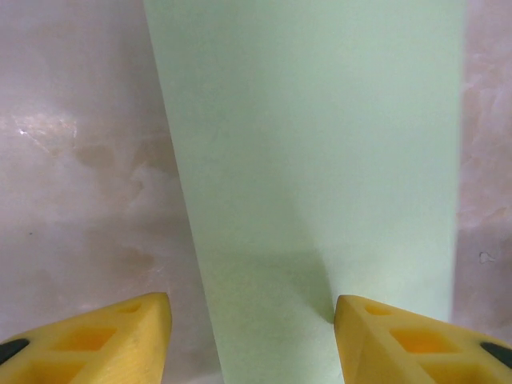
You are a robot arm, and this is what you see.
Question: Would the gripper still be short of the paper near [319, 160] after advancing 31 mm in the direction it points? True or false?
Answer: true

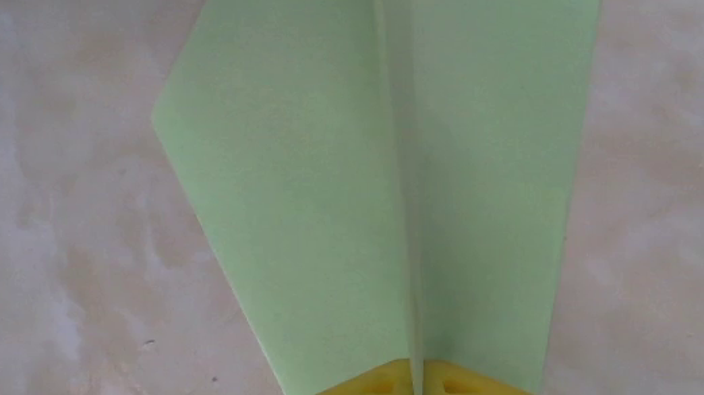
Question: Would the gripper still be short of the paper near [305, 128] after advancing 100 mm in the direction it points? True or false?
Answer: false

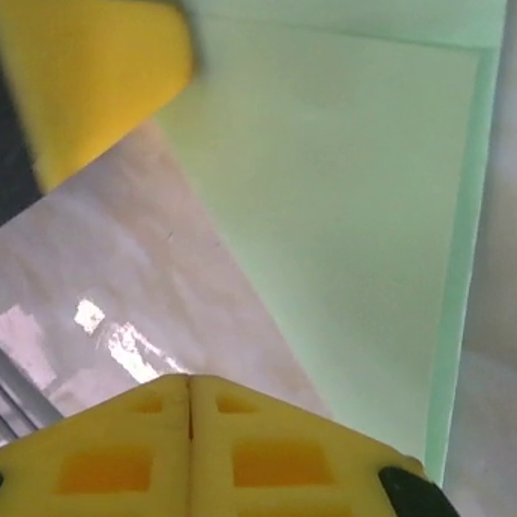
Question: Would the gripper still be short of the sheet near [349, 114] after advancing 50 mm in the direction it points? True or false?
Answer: false

